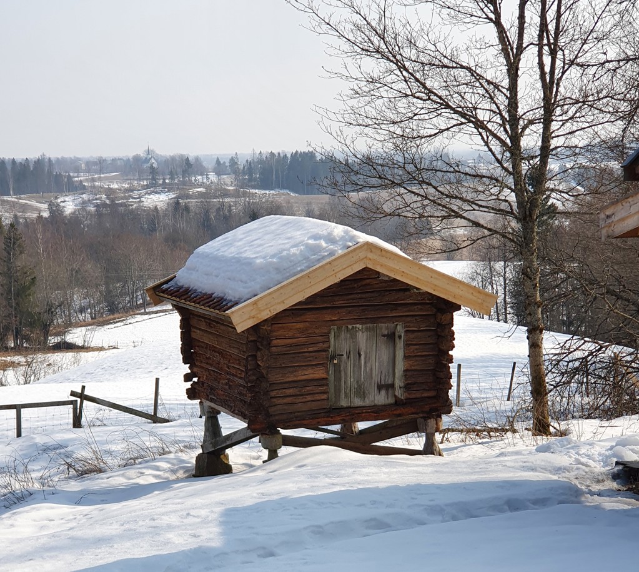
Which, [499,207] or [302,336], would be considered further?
[499,207]

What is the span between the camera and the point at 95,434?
47.4ft

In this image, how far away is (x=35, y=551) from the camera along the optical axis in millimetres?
5695

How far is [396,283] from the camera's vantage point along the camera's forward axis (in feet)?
28.3

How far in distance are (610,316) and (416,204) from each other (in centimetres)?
486

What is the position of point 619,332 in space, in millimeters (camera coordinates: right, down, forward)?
(4403, 686, 9320)

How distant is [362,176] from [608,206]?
5915 millimetres

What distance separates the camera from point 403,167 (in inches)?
429

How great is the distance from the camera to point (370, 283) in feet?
27.9

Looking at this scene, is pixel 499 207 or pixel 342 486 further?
pixel 499 207

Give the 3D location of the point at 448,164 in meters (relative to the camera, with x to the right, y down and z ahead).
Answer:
(2.23, -2.10, 10.95)

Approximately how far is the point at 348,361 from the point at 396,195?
12.9ft

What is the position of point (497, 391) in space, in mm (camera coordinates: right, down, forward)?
(5812, 3426, 20766)

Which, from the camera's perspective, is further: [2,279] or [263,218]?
[2,279]

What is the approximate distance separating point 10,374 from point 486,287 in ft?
151

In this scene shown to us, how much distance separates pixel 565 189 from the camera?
10.9 metres

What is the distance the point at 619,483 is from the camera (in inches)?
261

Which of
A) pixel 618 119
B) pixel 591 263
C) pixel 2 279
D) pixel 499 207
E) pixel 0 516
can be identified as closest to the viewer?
pixel 0 516

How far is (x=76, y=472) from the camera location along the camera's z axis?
10969mm

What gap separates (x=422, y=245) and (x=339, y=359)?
4005 mm

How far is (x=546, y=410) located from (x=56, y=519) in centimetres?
763

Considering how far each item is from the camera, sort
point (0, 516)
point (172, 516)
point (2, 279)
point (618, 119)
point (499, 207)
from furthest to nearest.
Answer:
point (2, 279), point (499, 207), point (618, 119), point (0, 516), point (172, 516)

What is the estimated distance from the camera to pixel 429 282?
27.7 feet
